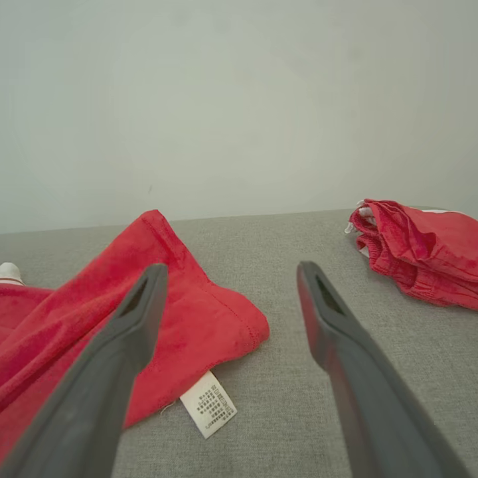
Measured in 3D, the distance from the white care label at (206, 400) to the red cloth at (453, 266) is 21 centimetres.
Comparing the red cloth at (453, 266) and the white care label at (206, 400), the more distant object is the red cloth.
